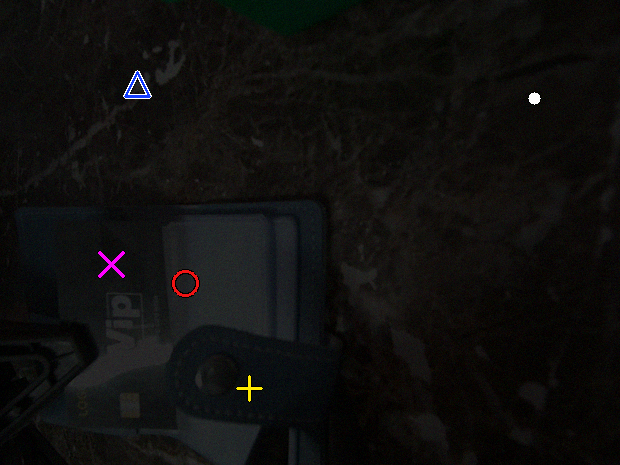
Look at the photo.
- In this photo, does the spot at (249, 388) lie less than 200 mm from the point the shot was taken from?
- Yep.
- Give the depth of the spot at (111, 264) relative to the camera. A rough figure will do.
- 118 mm.
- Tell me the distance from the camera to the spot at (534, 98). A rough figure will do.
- 66 mm.
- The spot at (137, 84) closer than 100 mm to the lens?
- Nope.
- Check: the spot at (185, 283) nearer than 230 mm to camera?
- Yep.
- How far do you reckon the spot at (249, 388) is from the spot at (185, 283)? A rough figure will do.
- 57 mm.
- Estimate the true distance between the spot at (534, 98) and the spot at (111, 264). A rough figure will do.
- 147 mm.
